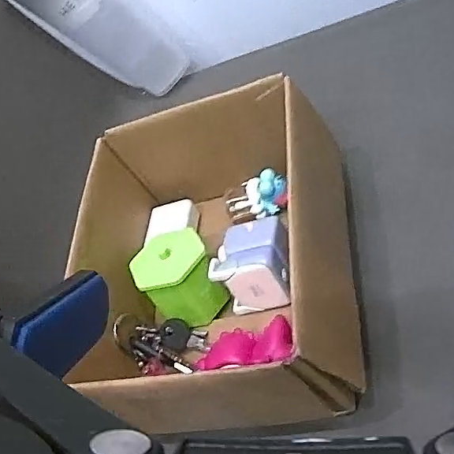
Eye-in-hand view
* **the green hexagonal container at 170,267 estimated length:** 2.7 inches
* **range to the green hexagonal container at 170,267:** 15.0 inches
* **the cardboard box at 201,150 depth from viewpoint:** 17.0 inches
